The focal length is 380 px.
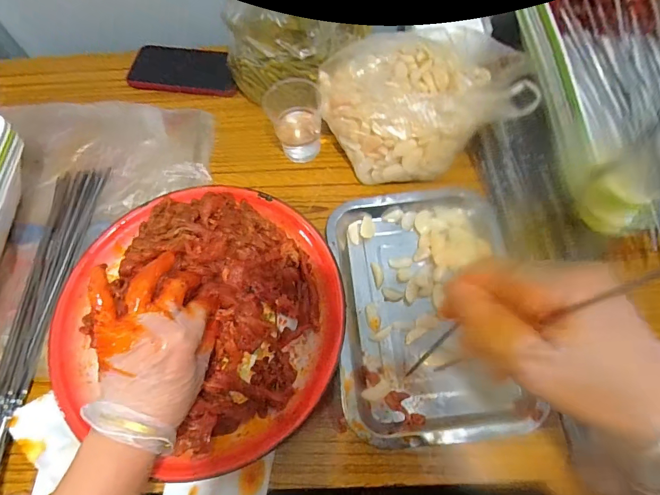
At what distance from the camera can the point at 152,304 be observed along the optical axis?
301 mm

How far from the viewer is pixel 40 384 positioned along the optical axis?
15.66 inches

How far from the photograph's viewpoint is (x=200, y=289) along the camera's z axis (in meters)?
0.37

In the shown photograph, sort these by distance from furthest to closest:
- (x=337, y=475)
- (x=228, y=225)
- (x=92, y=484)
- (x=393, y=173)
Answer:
(x=393, y=173)
(x=228, y=225)
(x=337, y=475)
(x=92, y=484)

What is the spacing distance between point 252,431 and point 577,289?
0.30 meters

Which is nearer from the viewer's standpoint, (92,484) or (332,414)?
(92,484)

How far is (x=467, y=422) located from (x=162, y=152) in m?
0.47

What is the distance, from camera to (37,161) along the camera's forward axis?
0.50 metres

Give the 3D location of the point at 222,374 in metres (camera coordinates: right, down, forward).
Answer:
(-0.106, 0.125, 0.376)

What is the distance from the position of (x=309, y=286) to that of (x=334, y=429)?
14.2cm

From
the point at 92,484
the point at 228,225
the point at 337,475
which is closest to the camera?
the point at 92,484

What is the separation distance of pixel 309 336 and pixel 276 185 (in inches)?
7.68

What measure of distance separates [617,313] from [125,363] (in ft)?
1.02

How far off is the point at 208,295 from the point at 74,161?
0.30m

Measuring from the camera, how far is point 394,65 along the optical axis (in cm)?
48.8

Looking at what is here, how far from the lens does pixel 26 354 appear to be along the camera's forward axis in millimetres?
401

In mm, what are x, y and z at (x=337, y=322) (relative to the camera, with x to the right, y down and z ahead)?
(7, 75, 383)

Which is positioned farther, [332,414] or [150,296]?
[332,414]

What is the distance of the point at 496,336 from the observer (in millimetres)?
195

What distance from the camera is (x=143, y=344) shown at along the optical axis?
285 mm

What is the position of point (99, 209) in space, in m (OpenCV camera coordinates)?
(-0.281, -0.046, 0.465)

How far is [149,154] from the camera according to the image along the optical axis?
48.4 cm

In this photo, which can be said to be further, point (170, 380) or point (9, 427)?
point (9, 427)
